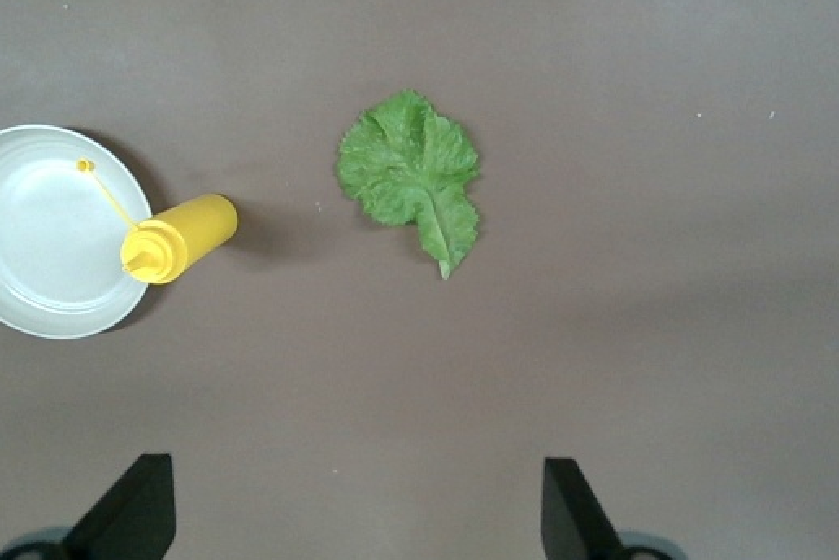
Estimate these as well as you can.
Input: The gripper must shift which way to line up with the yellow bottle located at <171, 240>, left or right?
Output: Hmm, left.
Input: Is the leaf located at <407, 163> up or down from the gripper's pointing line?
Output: Shift up.
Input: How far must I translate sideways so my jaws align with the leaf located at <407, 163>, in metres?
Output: Maybe 0.016 metres right.
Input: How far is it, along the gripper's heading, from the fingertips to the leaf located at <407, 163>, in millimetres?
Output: Something like 407 millimetres.
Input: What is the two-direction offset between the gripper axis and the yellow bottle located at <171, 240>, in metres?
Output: It's 0.153 metres left and 0.029 metres up.
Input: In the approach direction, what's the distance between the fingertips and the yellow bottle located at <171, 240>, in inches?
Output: Still 11.4 inches.
